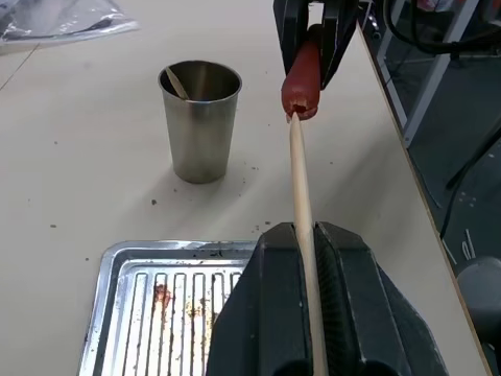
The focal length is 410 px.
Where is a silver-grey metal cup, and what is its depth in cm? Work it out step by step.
Position in the image: (200, 121)
Opposite edges: (199, 61), (199, 183)
Span in the image = 183 − 61 = 122 px
Real span ≈ 9.3 cm
Distance from the camera = focal length × real span / span in the image = 410 × 9.3 / 122 = 31.3 cm
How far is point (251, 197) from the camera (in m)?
0.33
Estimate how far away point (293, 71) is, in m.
0.16
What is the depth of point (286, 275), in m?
0.07
